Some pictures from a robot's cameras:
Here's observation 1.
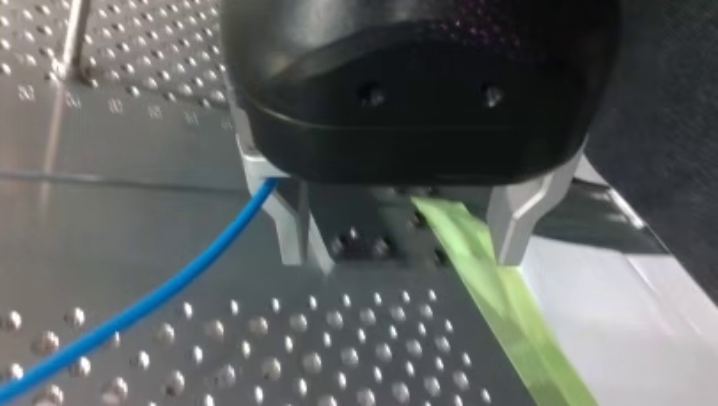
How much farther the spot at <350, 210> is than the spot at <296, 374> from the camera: 3.5 in.
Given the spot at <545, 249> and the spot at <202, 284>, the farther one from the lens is the spot at <545, 249>.
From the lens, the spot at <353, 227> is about 11.9 in away.
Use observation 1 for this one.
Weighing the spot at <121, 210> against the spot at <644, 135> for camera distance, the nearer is the spot at <121, 210>.
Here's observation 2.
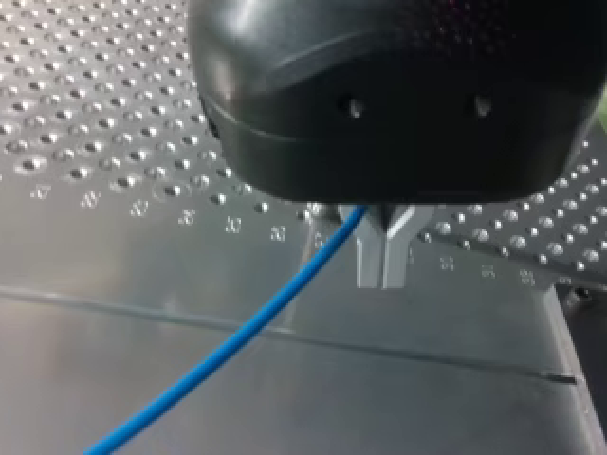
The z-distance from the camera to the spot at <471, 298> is 9.9 in.
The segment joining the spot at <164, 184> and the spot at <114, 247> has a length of 1.7 in.
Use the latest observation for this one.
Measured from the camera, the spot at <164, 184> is 10.5 in away.
